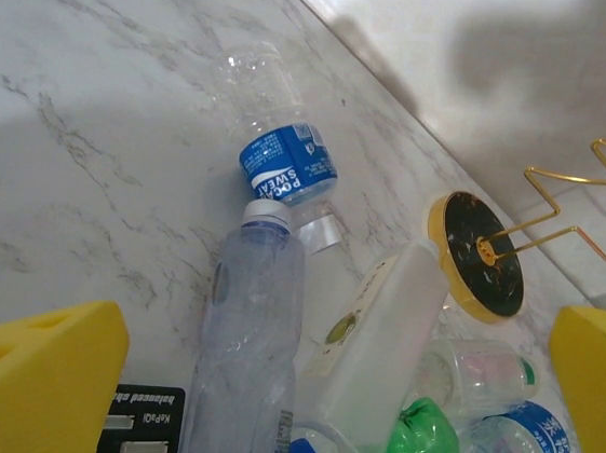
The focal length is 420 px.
the blue-labelled bottle at pixel <281, 159> camera depth (millimetres): 289
the blue-labelled bottle at pixel <281, 159> L/R: left
